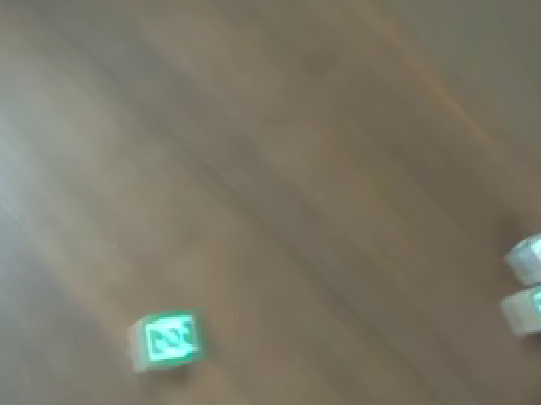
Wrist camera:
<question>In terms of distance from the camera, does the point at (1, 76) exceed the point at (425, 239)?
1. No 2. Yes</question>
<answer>1.</answer>
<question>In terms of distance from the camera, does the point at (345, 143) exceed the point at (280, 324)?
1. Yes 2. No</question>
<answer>1.</answer>
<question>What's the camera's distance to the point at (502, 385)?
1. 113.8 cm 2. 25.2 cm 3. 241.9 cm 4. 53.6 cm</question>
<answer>4.</answer>
